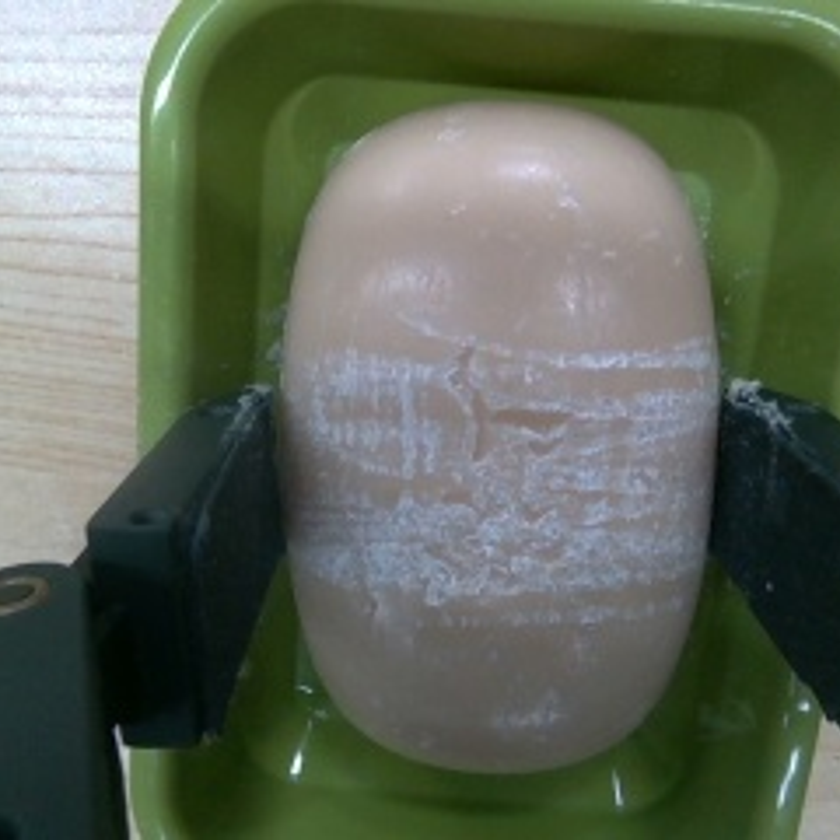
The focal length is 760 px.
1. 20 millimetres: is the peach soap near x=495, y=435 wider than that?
Yes
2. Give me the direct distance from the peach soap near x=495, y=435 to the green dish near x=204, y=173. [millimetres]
48 millimetres
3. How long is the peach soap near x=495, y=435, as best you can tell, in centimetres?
7.4 centimetres
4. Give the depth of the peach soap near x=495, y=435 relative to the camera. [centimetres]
7.9 centimetres
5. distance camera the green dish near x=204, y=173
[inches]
3.6 inches
